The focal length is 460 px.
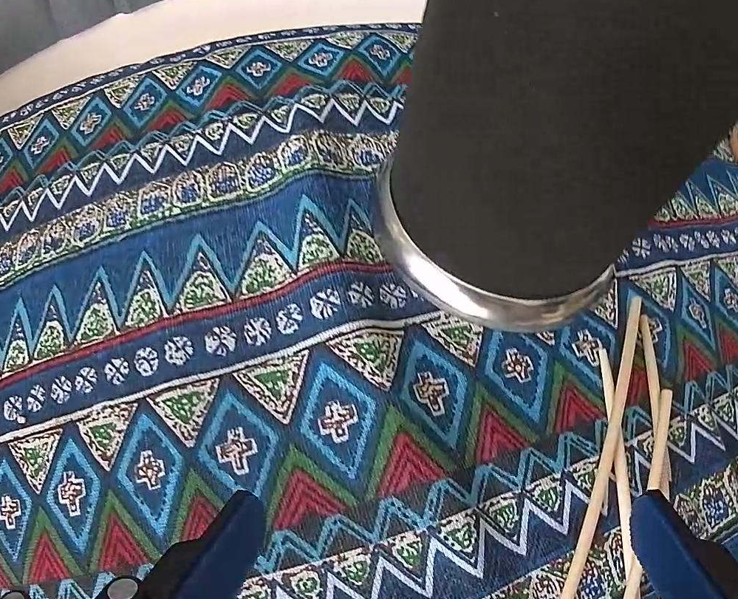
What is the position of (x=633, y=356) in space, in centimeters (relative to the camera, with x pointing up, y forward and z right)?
(-2.2, 17.4, 11.5)

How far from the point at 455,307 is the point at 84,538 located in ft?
0.56

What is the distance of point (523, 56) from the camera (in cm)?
9.3

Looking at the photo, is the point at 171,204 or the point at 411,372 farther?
the point at 171,204

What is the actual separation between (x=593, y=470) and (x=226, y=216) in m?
0.19

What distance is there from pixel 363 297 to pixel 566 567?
0.416ft

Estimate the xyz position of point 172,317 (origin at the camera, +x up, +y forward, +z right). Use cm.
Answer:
(-0.5, 16.9, -7.8)

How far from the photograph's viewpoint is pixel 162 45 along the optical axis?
10.93 inches

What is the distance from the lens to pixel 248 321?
0.563 feet

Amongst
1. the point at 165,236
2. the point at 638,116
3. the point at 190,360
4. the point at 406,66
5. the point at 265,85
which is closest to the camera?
the point at 638,116

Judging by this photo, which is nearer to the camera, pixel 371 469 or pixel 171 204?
pixel 371 469

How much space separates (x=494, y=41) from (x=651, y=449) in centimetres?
16.4

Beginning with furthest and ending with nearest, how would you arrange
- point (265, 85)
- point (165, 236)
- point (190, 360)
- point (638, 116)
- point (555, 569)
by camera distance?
point (265, 85), point (165, 236), point (190, 360), point (555, 569), point (638, 116)

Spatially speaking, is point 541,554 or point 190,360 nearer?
point 541,554

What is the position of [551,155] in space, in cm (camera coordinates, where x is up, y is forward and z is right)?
(4.0, 11.0, 4.7)

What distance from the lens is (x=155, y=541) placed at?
13.0 cm

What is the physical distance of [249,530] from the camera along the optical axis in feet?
0.32

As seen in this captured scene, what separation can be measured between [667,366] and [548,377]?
0.211 feet

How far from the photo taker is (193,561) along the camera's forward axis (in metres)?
0.08

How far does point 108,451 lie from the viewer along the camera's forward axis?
14.3cm

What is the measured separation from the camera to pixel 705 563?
5.9 cm

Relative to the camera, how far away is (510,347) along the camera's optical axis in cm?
17.2

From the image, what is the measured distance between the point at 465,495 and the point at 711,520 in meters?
0.12
